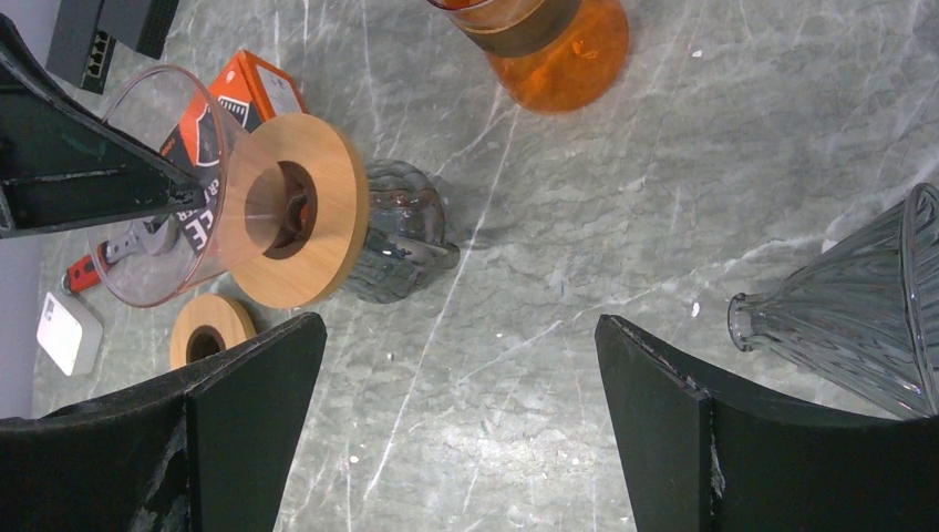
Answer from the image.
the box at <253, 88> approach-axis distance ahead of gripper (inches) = 11
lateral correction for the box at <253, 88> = left
